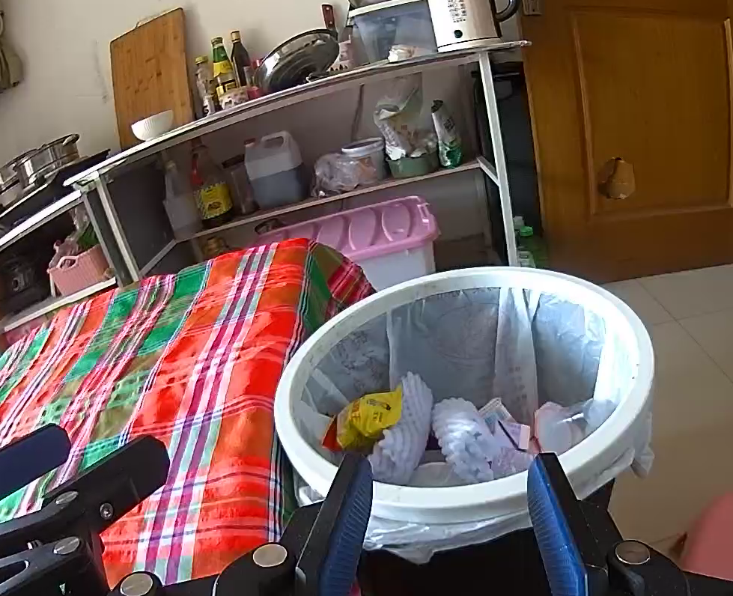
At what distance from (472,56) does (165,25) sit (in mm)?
1030

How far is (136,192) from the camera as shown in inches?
49.01

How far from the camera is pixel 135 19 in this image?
4.082 ft

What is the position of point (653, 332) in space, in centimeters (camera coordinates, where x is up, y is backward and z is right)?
(-7.5, -101.2, 72.6)

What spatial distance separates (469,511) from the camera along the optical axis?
178 millimetres

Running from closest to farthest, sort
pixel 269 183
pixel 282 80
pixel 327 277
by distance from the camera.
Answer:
pixel 327 277 → pixel 282 80 → pixel 269 183

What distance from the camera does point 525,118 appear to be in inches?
44.89

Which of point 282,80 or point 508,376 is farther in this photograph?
point 282,80

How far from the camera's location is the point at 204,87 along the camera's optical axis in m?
1.318

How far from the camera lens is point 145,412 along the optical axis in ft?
1.052

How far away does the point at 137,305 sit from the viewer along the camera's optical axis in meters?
0.554

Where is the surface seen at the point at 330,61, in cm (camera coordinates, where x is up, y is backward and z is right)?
(61.4, -109.1, -11.4)

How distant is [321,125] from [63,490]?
143.3cm

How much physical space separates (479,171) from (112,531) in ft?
4.571

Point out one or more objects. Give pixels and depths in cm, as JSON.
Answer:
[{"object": "yellow wrapper", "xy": [367, 420], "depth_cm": 30.2}]

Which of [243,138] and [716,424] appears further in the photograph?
[243,138]

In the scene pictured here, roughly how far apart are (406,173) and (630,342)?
1119 millimetres

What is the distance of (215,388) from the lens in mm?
325
